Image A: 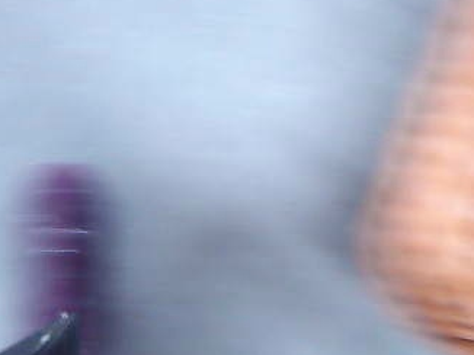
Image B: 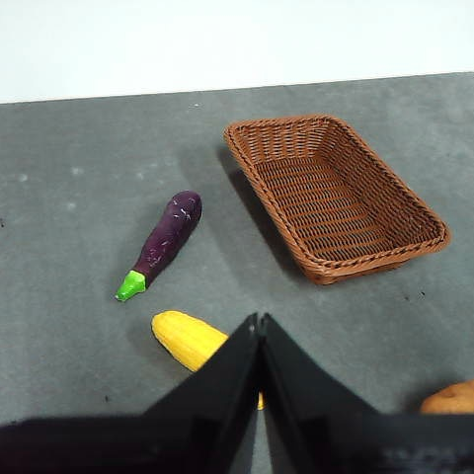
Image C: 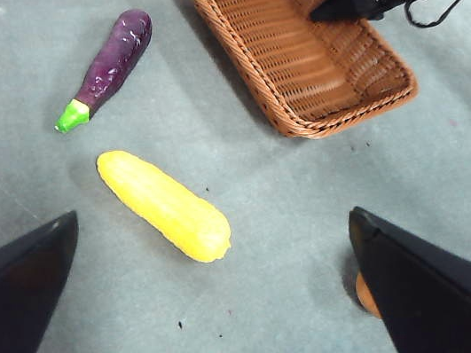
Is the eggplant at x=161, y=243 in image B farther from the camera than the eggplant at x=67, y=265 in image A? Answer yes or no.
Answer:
yes
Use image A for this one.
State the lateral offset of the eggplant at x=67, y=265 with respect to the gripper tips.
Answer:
left 11.7 cm
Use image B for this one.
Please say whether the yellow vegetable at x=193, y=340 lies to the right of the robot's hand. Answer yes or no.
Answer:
no
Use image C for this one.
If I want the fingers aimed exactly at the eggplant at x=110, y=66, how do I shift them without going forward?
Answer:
left 10.2 cm, up 0.3 cm
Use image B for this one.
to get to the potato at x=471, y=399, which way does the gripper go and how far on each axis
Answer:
right 18.7 cm, down 20.2 cm, forward 20.8 cm
